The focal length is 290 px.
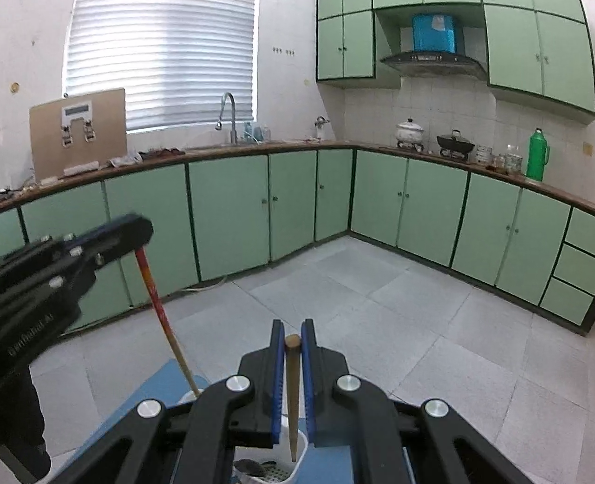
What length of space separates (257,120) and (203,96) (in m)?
0.492

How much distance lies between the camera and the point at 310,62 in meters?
2.176

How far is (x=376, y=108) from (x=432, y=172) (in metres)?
1.034

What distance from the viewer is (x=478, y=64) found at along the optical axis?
1282 mm

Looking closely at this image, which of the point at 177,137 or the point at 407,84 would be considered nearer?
the point at 177,137

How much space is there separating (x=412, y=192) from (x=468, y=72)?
3.424 ft

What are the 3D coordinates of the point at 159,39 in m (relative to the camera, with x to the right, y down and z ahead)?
(-0.876, -1.330, 1.335)

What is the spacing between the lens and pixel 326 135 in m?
2.477

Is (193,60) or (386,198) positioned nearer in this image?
(193,60)

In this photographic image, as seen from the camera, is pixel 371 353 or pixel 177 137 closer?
pixel 371 353

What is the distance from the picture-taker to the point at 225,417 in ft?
0.198

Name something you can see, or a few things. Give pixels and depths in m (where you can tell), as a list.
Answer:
- tiled floor (453, 350): 1.136 m
- dark spoon (250, 467): 0.206 m
- white holder (290, 480)
- plain wooden utensil handle (291, 396)

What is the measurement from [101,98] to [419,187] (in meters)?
1.992

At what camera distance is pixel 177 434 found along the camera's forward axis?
0.057 meters

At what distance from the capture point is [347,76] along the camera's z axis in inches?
80.30

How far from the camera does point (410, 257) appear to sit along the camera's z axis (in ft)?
6.697

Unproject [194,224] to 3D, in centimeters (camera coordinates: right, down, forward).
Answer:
(-53.6, -9.4, 142.0)

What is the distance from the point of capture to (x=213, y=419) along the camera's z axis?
0.191 feet
